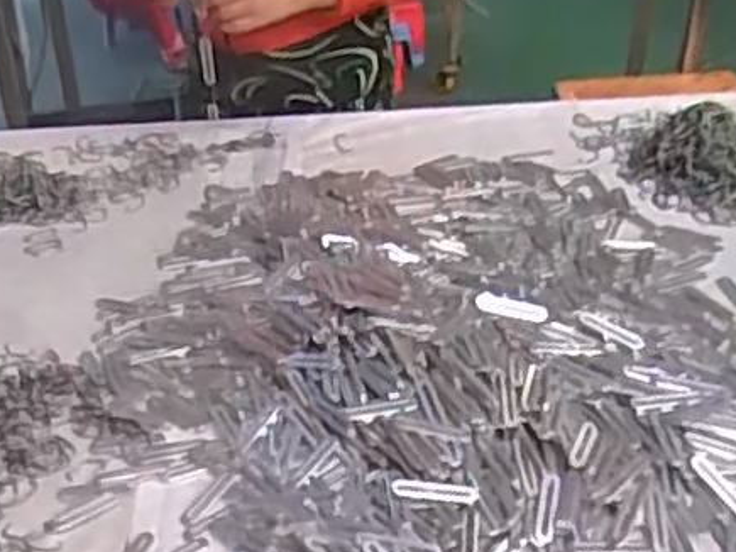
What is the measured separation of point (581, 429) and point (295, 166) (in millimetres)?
562

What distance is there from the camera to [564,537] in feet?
2.427

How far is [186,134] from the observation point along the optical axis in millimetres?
1355

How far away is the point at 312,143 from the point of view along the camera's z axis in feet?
4.354

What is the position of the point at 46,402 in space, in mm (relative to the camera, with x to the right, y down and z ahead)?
(-272, 106, 890)

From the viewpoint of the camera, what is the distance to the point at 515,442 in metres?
0.803

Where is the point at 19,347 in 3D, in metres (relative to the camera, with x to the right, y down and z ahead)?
(-0.319, 0.065, 0.965)

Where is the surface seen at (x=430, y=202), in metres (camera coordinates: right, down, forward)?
(0.064, -0.076, 1.157)

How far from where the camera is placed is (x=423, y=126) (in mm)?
1368

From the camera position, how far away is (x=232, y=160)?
1286 mm

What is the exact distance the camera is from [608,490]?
77.0 centimetres

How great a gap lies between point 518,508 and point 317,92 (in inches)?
32.59

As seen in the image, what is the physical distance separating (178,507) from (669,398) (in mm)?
381

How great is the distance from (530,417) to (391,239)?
267 millimetres

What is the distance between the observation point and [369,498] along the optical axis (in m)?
0.769

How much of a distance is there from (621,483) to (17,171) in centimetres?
79.5

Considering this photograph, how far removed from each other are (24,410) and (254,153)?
517mm

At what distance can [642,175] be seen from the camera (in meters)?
1.211
